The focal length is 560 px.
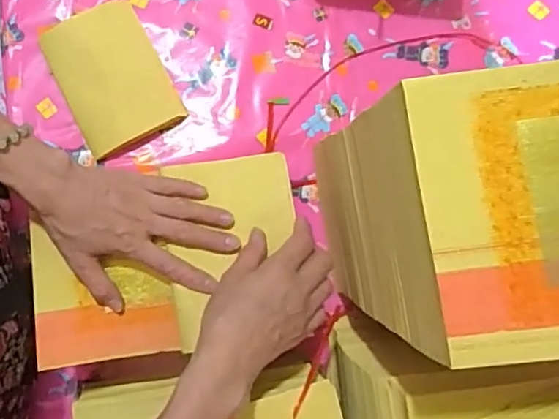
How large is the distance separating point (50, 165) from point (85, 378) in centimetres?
27.2

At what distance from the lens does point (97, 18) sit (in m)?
0.598

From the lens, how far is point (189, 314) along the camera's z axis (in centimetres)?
49.2

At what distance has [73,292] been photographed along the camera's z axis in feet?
1.605

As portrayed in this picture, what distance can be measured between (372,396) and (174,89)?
14.32 inches

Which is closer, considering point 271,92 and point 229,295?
point 229,295

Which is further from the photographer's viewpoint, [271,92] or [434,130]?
[271,92]

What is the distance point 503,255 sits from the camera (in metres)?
0.337

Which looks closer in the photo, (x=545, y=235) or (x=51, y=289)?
(x=545, y=235)

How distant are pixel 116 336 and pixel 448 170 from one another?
0.319m

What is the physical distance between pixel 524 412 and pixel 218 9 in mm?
488

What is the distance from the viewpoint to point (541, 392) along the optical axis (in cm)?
47.1

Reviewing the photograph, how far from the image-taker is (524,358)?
339mm

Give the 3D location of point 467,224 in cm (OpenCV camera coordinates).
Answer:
(10.2, 0.6, 33.4)

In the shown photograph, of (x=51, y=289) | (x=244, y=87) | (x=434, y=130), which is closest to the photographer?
(x=434, y=130)

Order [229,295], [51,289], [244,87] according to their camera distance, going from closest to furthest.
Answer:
[229,295] < [51,289] < [244,87]

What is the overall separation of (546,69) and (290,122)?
33.8 cm

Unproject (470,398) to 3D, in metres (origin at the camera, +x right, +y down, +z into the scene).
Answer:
(0.136, 0.135, 0.464)

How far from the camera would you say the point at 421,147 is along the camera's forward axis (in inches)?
13.18

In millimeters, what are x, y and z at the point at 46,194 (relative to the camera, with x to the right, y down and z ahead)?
(-187, -12, 428)

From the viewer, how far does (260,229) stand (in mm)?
496

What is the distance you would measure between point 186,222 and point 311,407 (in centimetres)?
18.3

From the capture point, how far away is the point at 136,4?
62.1cm
